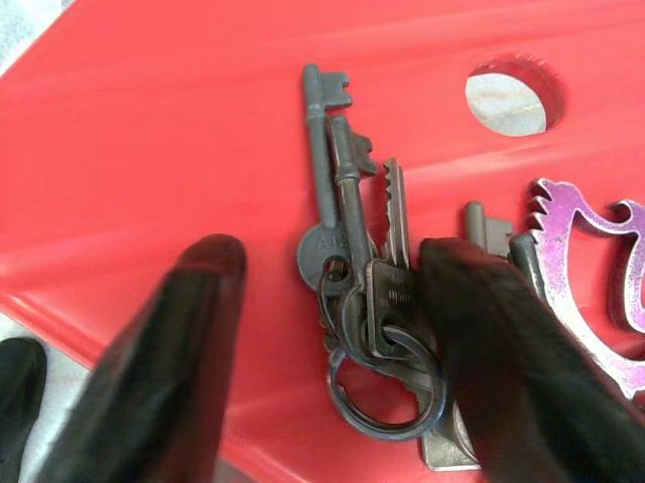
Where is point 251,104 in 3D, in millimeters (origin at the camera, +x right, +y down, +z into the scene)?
(-21, -40, 121)

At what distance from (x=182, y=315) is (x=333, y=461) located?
0.05m

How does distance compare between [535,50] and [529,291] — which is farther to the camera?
[535,50]

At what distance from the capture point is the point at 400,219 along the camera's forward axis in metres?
0.10

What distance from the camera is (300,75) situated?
0.12 m

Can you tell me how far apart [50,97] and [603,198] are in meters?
0.16

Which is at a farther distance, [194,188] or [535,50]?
[535,50]

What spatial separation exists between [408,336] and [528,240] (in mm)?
46

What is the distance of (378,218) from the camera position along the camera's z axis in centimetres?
11.2

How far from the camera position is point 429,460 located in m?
0.09

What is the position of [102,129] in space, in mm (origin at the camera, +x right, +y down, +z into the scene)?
(-63, -31, 116)

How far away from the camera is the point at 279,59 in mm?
126

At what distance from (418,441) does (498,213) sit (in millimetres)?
64

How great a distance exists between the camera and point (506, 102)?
136 mm

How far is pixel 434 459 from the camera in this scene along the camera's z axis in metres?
0.09

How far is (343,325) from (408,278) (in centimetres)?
2.1

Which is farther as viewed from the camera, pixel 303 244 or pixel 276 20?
pixel 276 20

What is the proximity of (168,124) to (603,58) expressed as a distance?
0.468ft

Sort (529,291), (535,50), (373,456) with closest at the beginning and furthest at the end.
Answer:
(529,291), (373,456), (535,50)

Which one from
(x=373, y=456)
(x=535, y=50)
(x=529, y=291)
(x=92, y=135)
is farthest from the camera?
(x=535, y=50)

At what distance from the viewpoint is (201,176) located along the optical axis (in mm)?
114

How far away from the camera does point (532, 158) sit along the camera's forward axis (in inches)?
4.82

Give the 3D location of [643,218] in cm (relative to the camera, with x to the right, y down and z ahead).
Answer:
(8.7, -0.5, 11.1)
